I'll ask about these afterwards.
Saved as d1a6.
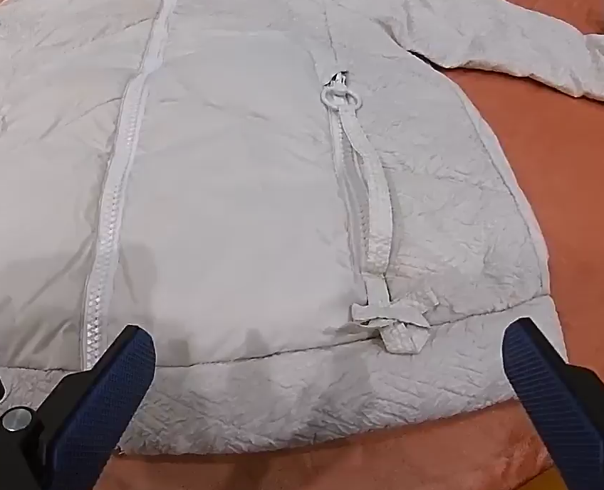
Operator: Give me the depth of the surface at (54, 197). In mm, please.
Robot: 261 mm.
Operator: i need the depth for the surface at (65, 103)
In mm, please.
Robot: 312 mm.
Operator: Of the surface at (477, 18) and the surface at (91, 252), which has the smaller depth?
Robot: The surface at (91, 252).
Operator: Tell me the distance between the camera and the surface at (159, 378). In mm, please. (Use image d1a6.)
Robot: 207 mm.
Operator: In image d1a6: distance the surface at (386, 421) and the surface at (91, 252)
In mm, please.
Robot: 190 mm.
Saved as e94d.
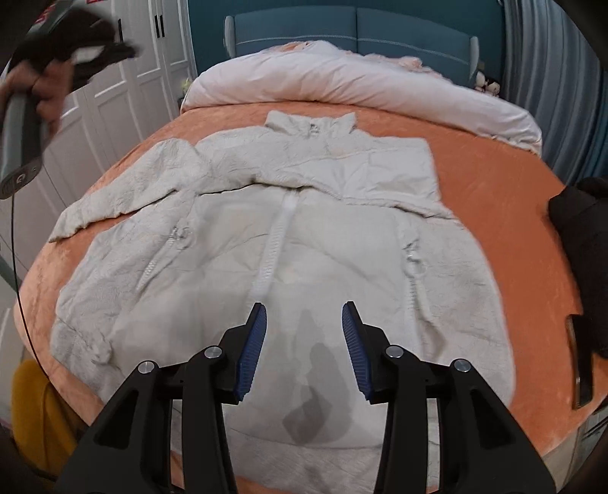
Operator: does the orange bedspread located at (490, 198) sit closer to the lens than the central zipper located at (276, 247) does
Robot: No.
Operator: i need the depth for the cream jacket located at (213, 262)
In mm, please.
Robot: 237 mm.
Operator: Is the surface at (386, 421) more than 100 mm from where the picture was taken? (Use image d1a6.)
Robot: Yes.
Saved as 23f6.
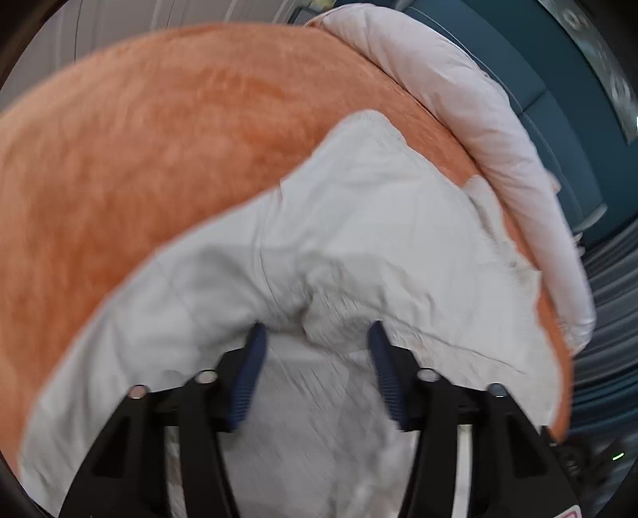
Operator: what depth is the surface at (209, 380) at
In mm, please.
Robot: 69 mm.
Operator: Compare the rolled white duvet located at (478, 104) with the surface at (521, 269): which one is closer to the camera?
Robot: The surface at (521, 269).
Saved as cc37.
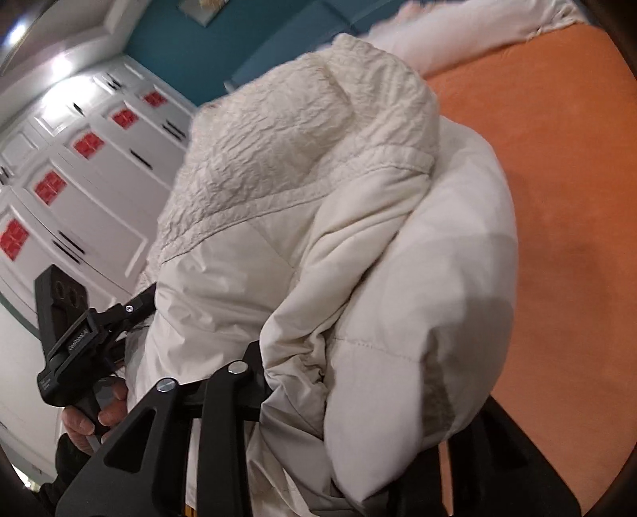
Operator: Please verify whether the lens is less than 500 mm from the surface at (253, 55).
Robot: No.
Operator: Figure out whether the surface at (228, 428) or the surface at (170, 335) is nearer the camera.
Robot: The surface at (228, 428).
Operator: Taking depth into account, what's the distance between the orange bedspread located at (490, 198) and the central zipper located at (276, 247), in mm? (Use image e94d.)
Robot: 444 mm.
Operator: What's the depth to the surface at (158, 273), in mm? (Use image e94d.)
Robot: 231 mm.
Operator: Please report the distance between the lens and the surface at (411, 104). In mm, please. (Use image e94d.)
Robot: 657 mm.
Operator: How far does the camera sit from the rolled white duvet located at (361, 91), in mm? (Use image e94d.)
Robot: 693 mm.
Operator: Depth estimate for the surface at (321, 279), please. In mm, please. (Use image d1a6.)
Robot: 230 mm.
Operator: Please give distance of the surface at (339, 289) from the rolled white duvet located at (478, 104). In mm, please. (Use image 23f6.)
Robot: 687 mm.
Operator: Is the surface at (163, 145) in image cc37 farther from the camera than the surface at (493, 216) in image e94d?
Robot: Yes.
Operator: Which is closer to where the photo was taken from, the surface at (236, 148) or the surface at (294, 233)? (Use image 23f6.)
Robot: The surface at (294, 233).
